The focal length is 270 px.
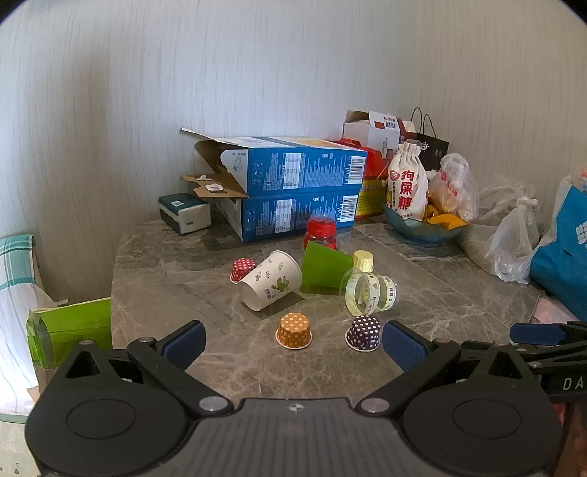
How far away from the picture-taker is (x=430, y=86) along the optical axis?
83.8 centimetres

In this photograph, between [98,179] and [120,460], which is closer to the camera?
[120,460]

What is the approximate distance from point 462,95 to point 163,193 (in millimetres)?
1076

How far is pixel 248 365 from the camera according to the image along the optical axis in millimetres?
301

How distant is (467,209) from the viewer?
0.560m

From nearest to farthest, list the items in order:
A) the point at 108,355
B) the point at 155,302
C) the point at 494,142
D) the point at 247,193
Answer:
the point at 108,355 < the point at 155,302 < the point at 247,193 < the point at 494,142

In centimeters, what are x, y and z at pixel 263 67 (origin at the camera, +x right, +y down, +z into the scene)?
(-8.2, -52.9, 61.4)

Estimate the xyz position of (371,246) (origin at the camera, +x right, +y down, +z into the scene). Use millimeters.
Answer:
(173, -30, 593)

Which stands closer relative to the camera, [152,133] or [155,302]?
[155,302]

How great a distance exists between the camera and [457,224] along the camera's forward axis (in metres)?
0.549

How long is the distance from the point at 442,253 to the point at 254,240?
442 millimetres

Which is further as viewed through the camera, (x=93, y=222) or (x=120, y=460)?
(x=93, y=222)

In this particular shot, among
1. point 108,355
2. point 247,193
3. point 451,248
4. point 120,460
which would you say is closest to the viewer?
point 120,460

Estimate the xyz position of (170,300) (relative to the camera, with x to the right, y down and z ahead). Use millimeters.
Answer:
(-188, 63, 389)

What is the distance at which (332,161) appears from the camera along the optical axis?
0.566m

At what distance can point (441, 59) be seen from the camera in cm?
74.3

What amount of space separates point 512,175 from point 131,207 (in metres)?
1.184

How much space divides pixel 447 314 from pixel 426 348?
1.212 feet

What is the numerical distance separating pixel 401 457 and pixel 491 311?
0.503m

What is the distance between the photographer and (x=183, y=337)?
109 millimetres

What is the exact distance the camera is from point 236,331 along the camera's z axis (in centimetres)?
34.8

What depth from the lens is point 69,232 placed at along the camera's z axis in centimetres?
54.2

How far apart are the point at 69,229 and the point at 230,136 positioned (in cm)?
50.9
